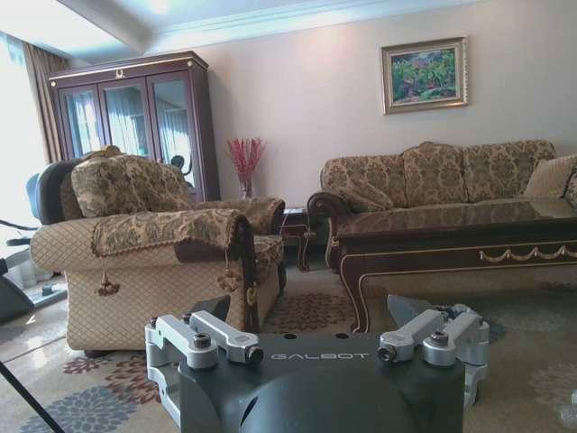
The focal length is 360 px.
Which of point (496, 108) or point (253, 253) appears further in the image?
point (496, 108)

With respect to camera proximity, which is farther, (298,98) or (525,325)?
(298,98)

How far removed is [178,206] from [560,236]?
1.819 metres

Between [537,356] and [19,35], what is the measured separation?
4.473 meters

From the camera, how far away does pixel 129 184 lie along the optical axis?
5.622 feet

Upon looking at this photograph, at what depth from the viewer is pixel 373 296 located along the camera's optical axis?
7.186ft

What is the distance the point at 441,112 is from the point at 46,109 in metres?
3.873

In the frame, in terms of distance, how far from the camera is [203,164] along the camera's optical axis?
337.4 centimetres

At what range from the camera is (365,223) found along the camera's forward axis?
72.28 inches

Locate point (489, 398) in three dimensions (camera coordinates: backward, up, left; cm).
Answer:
(-112.8, -56.7, -64.3)

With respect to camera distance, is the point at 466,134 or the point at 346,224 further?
the point at 466,134

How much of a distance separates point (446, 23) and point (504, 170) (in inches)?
58.33

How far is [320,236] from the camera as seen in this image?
130.69 inches

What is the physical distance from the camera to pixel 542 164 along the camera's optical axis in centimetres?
288.6

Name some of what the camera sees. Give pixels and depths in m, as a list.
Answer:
- table (452, 244): 1.510 m

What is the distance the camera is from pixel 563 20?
316.2cm

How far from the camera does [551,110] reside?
10.653 feet

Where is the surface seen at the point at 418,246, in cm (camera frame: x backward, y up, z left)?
(-153.0, -10.8, -56.0)
